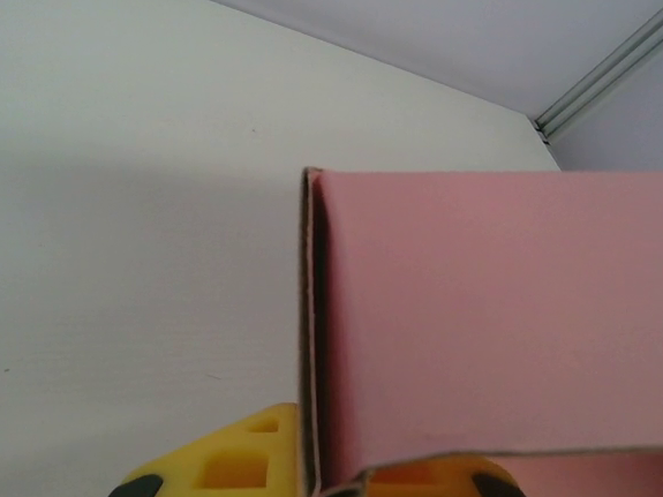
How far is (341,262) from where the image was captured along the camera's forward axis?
6.0cm

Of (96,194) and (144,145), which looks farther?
(144,145)

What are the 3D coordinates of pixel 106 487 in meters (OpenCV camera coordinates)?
(-0.098, 0.104, 0.190)

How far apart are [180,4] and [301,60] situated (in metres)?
0.125

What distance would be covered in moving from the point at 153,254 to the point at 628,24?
762mm

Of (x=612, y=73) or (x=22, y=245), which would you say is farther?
(x=612, y=73)

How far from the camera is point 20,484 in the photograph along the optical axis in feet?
0.573

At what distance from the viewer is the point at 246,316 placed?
0.891ft

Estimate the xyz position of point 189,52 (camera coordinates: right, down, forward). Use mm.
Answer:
(-120, -165, 380)

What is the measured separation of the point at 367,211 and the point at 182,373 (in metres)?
0.201

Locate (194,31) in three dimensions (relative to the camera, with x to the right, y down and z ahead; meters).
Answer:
(-0.122, -0.192, 0.398)

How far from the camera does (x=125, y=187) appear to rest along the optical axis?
10.84 inches

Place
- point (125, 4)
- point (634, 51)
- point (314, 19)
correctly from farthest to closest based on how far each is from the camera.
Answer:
point (634, 51)
point (314, 19)
point (125, 4)

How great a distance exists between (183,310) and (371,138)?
27.9cm

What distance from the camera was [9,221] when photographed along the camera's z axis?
22.8 cm

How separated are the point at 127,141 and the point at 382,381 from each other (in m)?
0.295

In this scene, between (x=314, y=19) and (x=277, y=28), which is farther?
(x=314, y=19)

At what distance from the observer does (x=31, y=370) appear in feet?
0.648

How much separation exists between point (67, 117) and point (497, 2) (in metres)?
0.544

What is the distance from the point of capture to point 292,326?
0.936 ft

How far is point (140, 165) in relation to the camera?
291 millimetres

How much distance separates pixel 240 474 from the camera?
0.234 feet

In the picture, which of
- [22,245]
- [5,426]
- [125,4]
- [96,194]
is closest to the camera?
[5,426]
